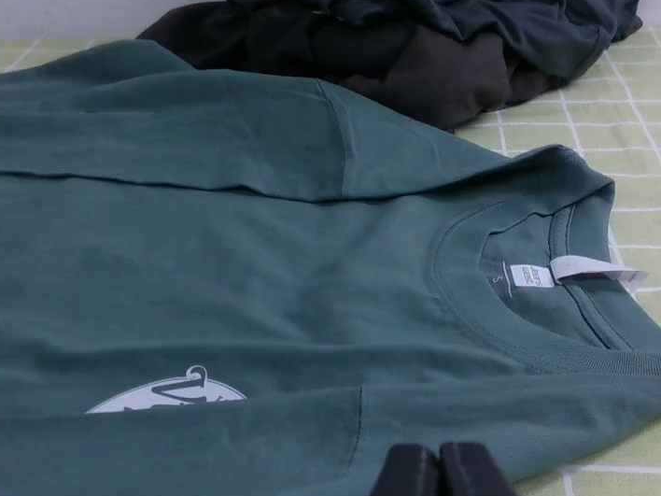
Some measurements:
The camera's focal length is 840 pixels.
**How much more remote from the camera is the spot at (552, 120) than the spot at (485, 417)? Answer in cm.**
23.3 cm

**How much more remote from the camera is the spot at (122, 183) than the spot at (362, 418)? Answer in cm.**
17.5 cm

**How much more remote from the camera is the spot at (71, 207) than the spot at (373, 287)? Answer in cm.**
9.1 cm

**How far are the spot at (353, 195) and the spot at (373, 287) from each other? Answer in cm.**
8.7 cm

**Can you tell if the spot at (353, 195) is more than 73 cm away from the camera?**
no

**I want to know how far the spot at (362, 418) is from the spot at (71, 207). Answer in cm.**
23.8 cm

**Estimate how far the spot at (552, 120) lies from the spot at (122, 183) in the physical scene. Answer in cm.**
27.9 cm

